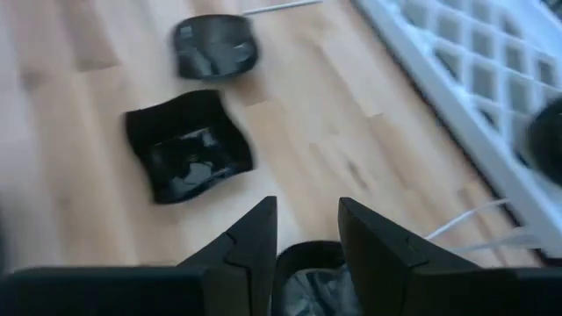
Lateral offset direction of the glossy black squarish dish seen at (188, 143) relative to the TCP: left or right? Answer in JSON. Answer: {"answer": "left"}
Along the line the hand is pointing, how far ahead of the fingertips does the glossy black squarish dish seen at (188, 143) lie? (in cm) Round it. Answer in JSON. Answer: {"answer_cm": 15}
